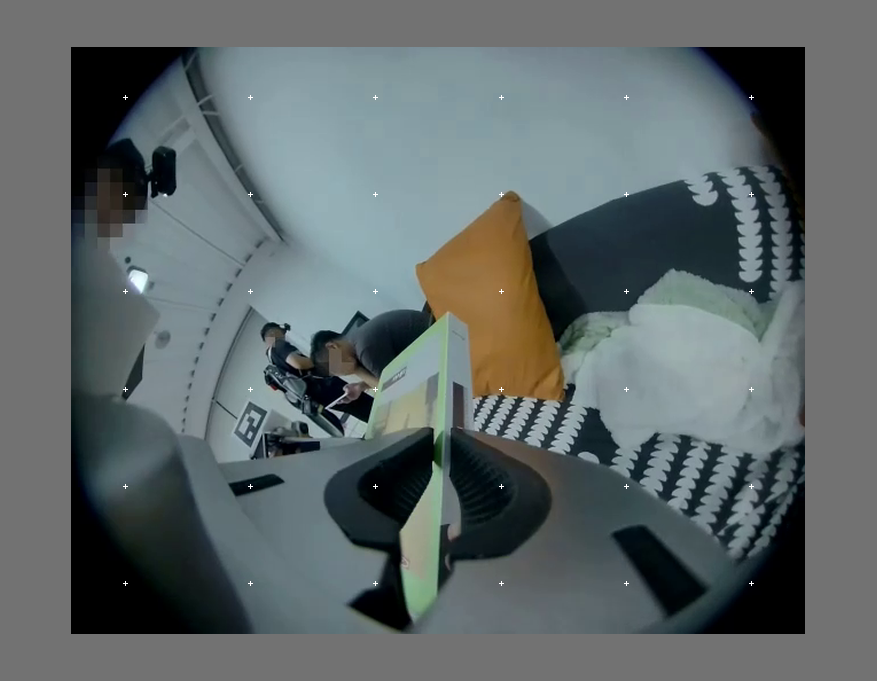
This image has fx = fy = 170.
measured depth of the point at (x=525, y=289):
32cm
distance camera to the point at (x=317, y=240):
135cm
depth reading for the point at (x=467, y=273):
42cm
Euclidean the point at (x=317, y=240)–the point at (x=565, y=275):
207cm
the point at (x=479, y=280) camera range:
40cm
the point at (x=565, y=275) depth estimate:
35cm
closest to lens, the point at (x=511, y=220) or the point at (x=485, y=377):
the point at (x=511, y=220)
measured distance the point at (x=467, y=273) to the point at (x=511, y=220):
17cm
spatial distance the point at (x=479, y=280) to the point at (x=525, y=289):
12cm
